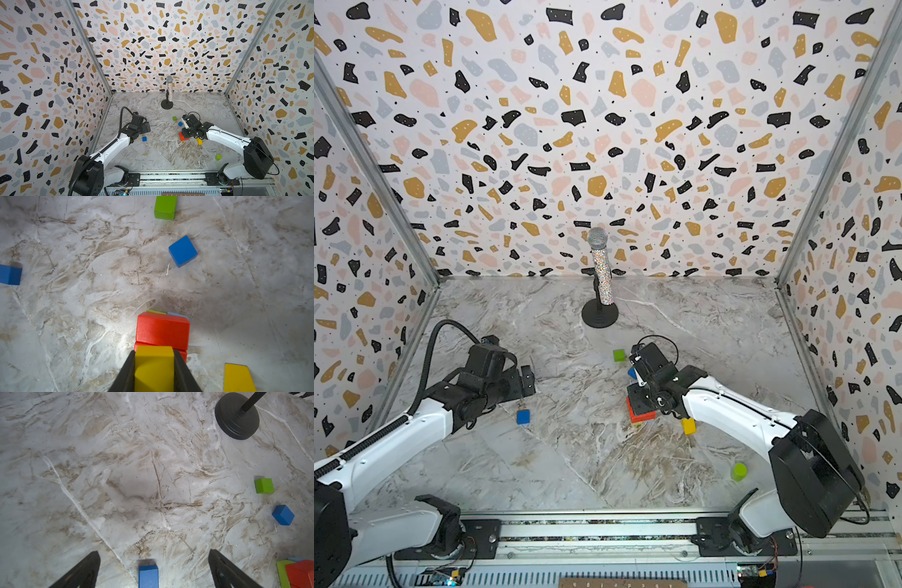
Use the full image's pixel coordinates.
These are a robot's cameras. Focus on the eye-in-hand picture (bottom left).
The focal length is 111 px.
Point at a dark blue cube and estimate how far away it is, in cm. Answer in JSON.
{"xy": [148, 576], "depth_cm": 16.6}
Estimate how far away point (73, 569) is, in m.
0.073
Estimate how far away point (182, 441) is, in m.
0.237
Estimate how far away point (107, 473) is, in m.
0.195
